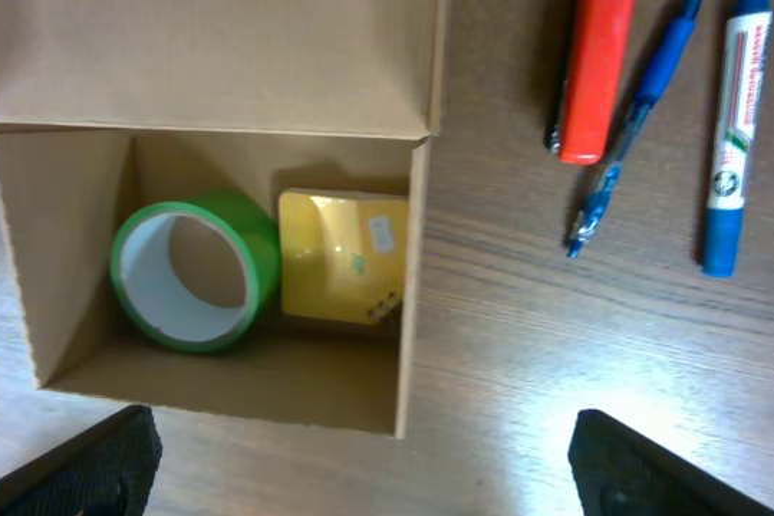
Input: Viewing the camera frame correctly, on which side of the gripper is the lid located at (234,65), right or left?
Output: left
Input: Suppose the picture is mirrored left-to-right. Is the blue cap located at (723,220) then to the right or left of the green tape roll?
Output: left
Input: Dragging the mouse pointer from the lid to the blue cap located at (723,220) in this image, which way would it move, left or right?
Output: right
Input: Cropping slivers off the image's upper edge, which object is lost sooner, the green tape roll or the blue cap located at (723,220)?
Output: the blue cap
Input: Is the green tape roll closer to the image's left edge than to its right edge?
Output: yes
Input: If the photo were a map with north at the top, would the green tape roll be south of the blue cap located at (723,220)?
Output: yes
